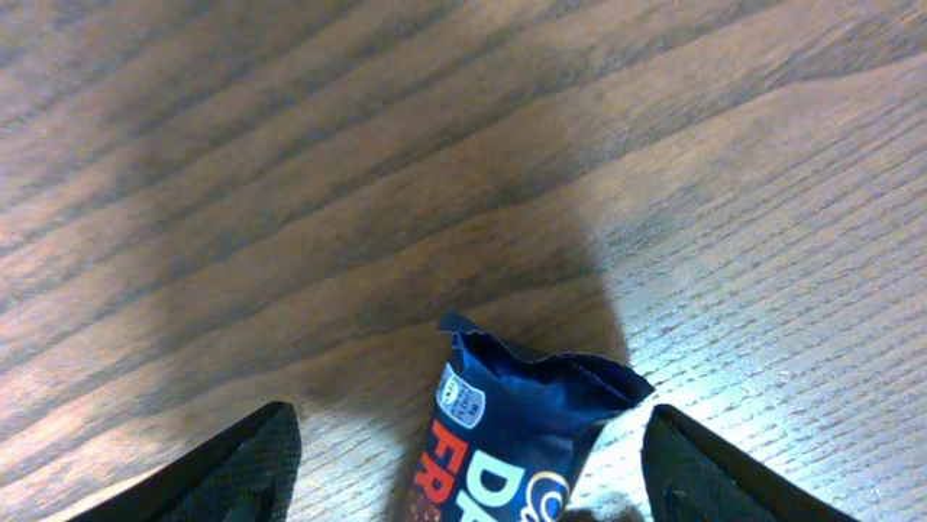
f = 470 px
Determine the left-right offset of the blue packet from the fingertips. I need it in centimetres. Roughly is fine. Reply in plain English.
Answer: For the blue packet: 1 centimetre to the right.
